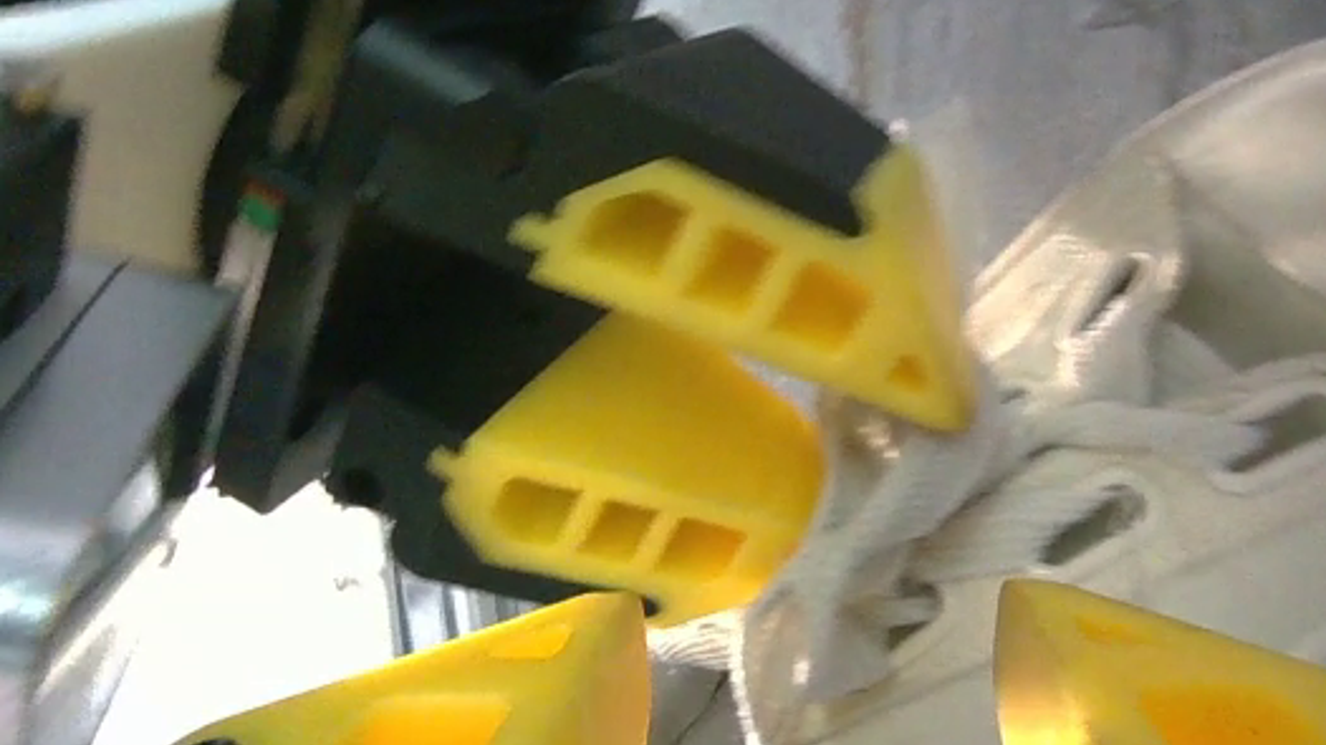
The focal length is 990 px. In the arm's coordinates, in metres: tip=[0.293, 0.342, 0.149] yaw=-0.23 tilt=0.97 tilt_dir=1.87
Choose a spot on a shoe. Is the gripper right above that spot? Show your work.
Shoe: pixel (1299, 349)
Going straight down, the gripper lands at: (1227, 618)
Offset right in the image: about 0.031 m
Offset up in the image: about 0.038 m
Image right, in the arm's axes = (cos(yaw), sin(yaw)) = (cos(-0.23), sin(-0.23)) = (0.974, -0.228)
Image up, in the arm's axes = (-sin(yaw), cos(yaw)) = (0.228, 0.974)
Move = offset right * image right + offset up * image up = 0.031 * (0.974, -0.228) + 0.038 * (0.228, 0.974) = (0.039, 0.030) m
New position = tip + move = (0.293, 0.342) + (0.039, 0.030) = (0.332, 0.372) m
Length of the move = sqrt(0.039^2 + 0.030^2) = 0.049 m
Lined up (within 0.02 m)? 0.049 >= 0.02, so no
